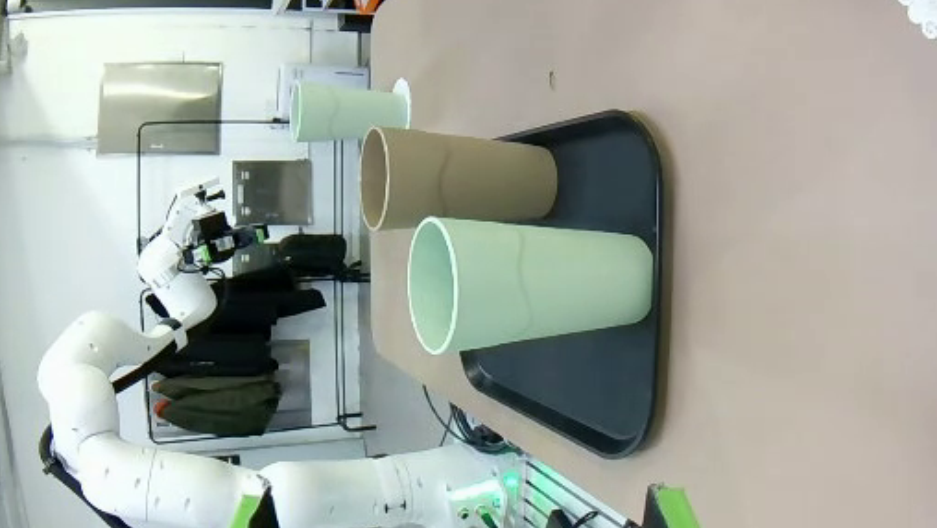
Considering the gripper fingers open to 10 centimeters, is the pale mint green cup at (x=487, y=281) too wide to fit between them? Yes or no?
No
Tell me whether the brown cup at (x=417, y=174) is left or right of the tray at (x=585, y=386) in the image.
left
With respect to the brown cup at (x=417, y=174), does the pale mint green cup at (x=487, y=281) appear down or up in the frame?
down
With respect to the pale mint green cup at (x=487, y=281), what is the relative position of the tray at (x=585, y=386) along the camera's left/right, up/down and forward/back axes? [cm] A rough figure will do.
right: 9; down: 8; forward: 16
